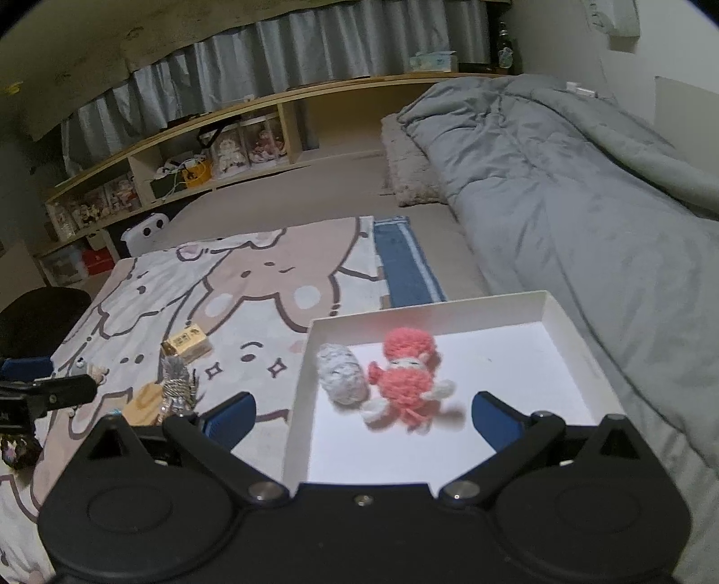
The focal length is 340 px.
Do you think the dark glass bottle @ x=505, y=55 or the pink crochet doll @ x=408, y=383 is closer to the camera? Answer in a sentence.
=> Of the dark glass bottle @ x=505, y=55 and the pink crochet doll @ x=408, y=383, the camera is closer to the pink crochet doll.
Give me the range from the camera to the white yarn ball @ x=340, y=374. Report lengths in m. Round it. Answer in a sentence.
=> The white yarn ball @ x=340, y=374 sits 0.36 m from the camera.
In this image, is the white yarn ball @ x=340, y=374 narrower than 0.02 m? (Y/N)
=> N.
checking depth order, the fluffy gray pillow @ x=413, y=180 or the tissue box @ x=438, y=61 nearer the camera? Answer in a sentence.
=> Comparing the fluffy gray pillow @ x=413, y=180 and the tissue box @ x=438, y=61, the smaller distance from the camera belongs to the fluffy gray pillow.
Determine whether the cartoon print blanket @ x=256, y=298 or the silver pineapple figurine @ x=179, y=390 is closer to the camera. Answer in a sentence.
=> The nearer to the camera, of the cartoon print blanket @ x=256, y=298 and the silver pineapple figurine @ x=179, y=390, is the silver pineapple figurine.
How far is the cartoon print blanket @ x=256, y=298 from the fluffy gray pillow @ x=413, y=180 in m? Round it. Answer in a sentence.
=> distance from the cartoon print blanket @ x=256, y=298 to the fluffy gray pillow @ x=413, y=180 is roughly 0.52 m
